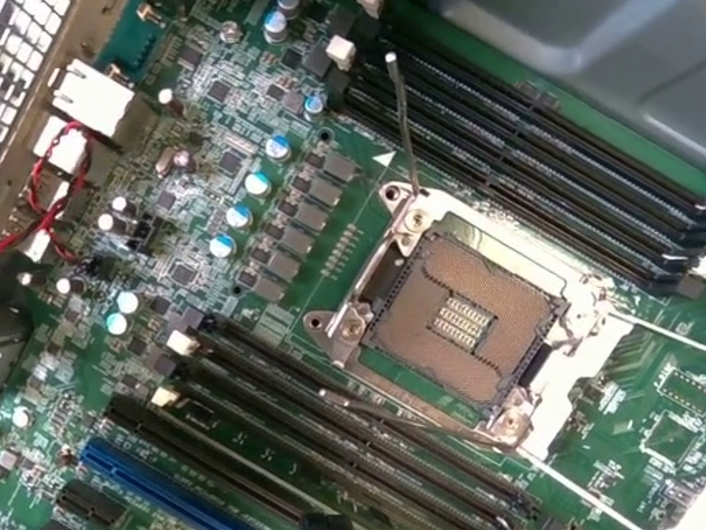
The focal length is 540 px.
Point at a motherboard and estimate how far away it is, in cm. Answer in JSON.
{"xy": [463, 359], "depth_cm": 20.4}
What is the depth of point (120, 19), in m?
0.190
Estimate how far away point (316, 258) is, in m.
0.205
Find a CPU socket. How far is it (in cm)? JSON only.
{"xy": [460, 298], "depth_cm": 20.1}
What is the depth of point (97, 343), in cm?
21.3
